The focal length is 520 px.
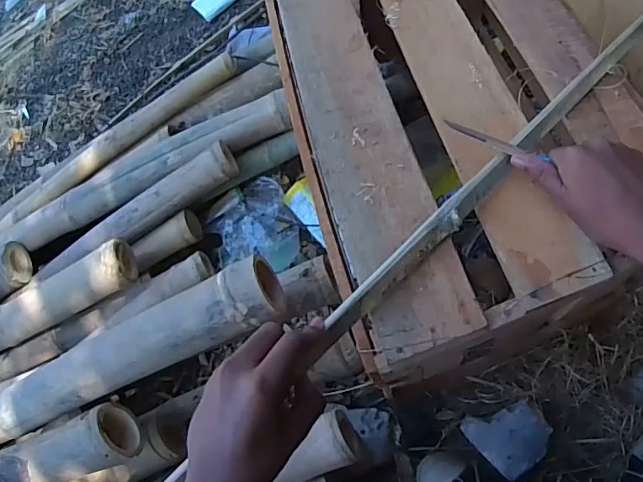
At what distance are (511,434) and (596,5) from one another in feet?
2.466

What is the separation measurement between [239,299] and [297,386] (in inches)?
8.66

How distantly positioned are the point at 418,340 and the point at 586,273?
0.154m

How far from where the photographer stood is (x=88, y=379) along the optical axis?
65.0 centimetres

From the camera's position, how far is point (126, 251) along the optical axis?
90.8cm

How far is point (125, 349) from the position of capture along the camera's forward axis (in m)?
0.642

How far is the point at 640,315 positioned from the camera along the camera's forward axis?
25.88 inches

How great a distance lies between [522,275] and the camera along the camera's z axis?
1.345 ft

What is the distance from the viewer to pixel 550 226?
41.9 centimetres

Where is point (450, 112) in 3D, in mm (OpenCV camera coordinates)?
(126, -127, 487)

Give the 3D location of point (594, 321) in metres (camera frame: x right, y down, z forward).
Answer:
(0.394, 0.129, 0.683)

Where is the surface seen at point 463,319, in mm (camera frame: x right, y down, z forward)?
(112, 64, 402)

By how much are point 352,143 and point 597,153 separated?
0.738 feet

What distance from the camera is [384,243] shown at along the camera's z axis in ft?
1.422

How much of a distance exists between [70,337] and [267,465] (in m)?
0.780

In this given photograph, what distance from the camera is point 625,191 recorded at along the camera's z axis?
13.60 inches

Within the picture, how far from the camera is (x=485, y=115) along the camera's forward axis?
1.565 feet
